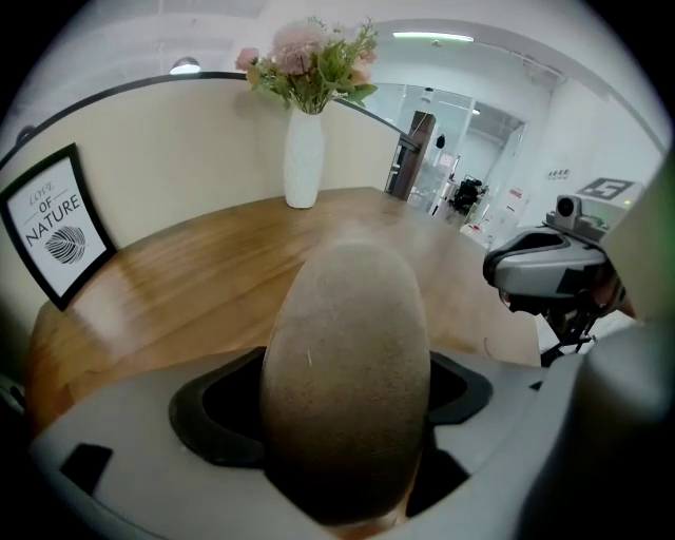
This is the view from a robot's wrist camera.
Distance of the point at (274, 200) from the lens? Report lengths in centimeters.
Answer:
32.5
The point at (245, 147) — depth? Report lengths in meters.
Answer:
0.243
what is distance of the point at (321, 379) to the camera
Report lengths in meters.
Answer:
0.054
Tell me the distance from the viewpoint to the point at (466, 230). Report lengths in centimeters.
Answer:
125.9
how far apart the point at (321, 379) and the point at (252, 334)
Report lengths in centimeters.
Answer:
9.5
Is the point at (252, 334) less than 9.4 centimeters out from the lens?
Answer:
No
